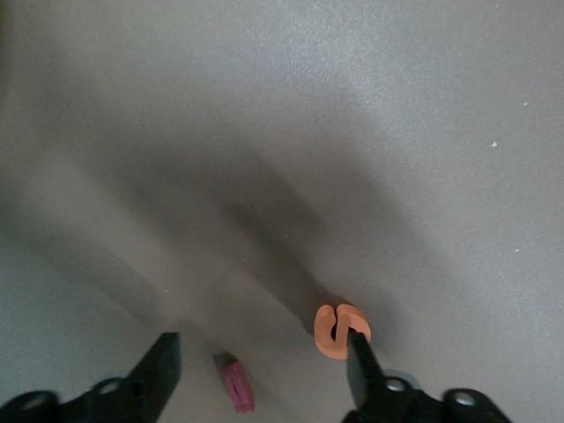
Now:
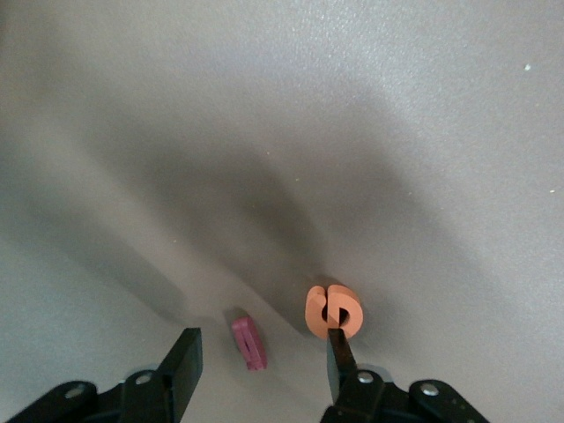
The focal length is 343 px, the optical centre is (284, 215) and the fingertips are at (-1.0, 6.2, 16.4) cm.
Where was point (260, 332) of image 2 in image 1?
[249, 377]
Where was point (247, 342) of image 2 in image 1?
[236, 386]
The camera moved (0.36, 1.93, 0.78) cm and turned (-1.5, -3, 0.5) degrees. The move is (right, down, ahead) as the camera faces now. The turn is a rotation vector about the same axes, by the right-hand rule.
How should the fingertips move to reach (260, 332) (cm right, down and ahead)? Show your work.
In image 1: (249, 377)
Lens distortion: small
Corrected for the turn = (249, 377) rotated by (1.5, 3, -0.5) degrees = (269, 366)
Shift in y = 366 − 332 = 34 px
Pixels from centre = 366 − 215 = 151 px
Depth = (focal length × move down − pixels from centre × move ahead) ÷ shift = (343 × 1.93 − 151 × 0.78) ÷ 34 = (661.99 − 117.78) ÷ 34 = 544.21 ÷ 34 = 16.0 cm
Right of the camera = (x − centre x) × depth ÷ focal length = (260 − 284) × 16.0 ÷ 343 = -1.1 cm
Down from the camera = (y − centre y) × depth ÷ focal length = (332 − 215) × 16.0 ÷ 343 = 5.5 cm
Offset = (right, down, depth) − fingertips = (-1.1, 5.5, 16.0) − (-1.0, 6.2, 16.4) = (-0.1, -0.7, -0.4) cm
Would the fingertips close on that exact spot? yes
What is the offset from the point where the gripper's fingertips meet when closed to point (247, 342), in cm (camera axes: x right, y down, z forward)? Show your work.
In image 1: (236, 386)
Lens distortion: small
Corrected for the turn = (236, 386) rotated by (1.5, 3, -0.5) degrees = (256, 374)
Shift in y = 374 − 342 = 32 px
Pixels from centre = 374 − 215 = 159 px
Depth = (focal length × move down − pixels from centre × move ahead) ÷ shift = (343 × 1.93 − 159 × 0.78) ÷ 32 = (661.99 − 124.02) ÷ 32 = 537.97 ÷ 32 = 16.8 cm
Right of the camera = (x − centre x) × depth ÷ focal length = (247 − 284) × 16.8 ÷ 343 = -1.8 cm
Down from the camera = (y − centre y) × depth ÷ focal length = (342 − 215) × 16.8 ÷ 343 = 6.2 cm
Offset = (right, down, depth) − fingertips = (-1.8, 6.2, 16.8) − (-1.0, 6.2, 16.4) = (-0.8, 0.0, 0.4) cm
Would the fingertips close on that exact spot? yes
